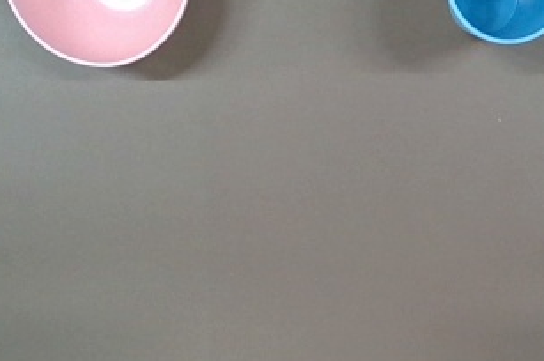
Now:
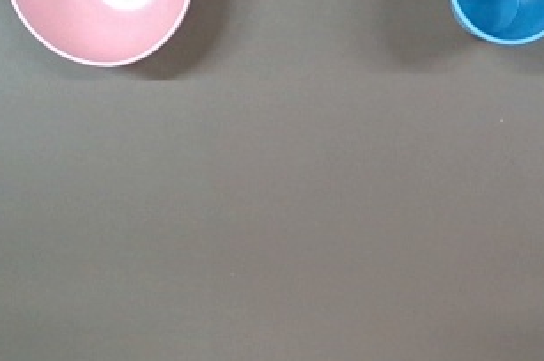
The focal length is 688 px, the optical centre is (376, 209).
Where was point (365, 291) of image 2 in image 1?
[364, 290]
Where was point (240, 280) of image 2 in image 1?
[238, 280]
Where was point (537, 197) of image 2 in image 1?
[536, 196]
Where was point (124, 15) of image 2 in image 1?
[122, 15]
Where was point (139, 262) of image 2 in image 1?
[137, 263]
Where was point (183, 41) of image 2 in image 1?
[181, 41]
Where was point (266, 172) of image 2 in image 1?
[264, 172]
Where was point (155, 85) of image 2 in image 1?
[153, 86]
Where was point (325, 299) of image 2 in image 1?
[323, 299]
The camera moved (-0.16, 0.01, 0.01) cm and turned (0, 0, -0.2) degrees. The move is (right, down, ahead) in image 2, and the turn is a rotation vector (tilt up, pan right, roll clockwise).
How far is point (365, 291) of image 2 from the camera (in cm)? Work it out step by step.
Match in image 1: (364, 290)
Lens distortion: small
Without the rotation = (364, 290) rotated by (0, 0, 0.2) degrees = (364, 290)
Shift in x = 364 − 365 = -1 px, too small to triangulate
Estimated depth ≈ 58.3 cm
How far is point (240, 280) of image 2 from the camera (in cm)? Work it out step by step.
Match in image 1: (238, 280)
Lens distortion: small
Without the rotation = (238, 280) rotated by (0, 0, 0.2) degrees = (238, 280)
Shift in x = 238 − 240 = -2 px, too small to triangulate
Estimated depth ≈ 58.1 cm
